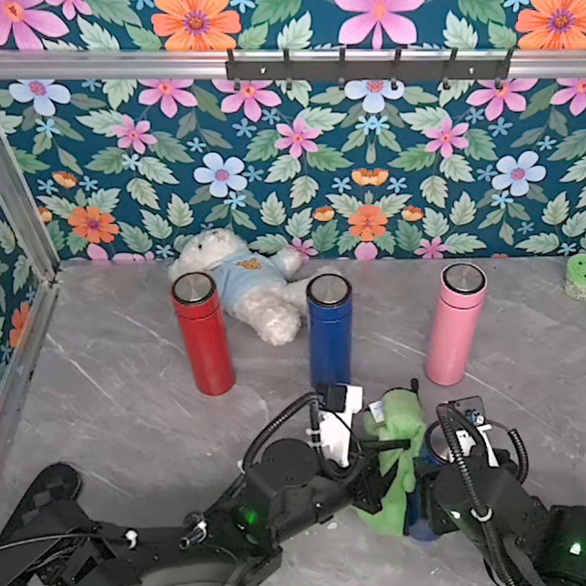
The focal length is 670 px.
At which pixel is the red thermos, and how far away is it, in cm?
(199, 306), 89.0 cm
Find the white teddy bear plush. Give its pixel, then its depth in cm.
(258, 289), 107.8 cm
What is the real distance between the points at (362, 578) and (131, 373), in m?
0.490
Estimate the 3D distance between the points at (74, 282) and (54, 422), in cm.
29.8
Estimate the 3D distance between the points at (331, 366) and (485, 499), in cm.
48.9
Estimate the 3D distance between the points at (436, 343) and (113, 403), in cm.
50.8
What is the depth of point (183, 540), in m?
0.564
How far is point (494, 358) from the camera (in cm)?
109.6
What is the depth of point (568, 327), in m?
1.133
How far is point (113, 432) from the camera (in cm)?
100.0
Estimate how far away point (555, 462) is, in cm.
98.5
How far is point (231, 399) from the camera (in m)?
1.051
